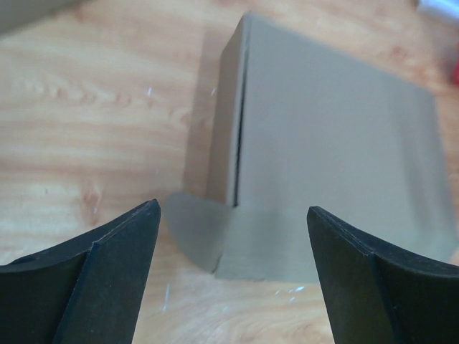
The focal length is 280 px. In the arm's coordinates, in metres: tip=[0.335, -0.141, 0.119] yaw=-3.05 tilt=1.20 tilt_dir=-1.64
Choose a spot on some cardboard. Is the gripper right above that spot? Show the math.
Cardboard: at (318, 128)
Where the gripper would land: (199, 222)
Gap right in the picture ≈ 0.098 m
Gap up in the picture ≈ 0.088 m
Picture right, in the arm's axes = (cos(yaw), sin(yaw)) = (cos(-3.05), sin(-3.05)) = (-0.996, -0.091)
Picture up, in the arm's axes = (-sin(yaw), cos(yaw)) = (0.091, -0.996)
Move = gap right * picture right + gap up * picture up = 0.098 * (-0.996, -0.091) + 0.088 * (0.091, -0.996) = (-0.090, -0.097) m
Goal = tip + move = (0.335, -0.141) + (-0.090, -0.097) = (0.245, -0.238) m
Distance to move = sqrt((-0.090)^2 + (-0.097)^2) = 0.132 m
Lined up (within 0.02 m)? 0.132 >= 0.02, so no
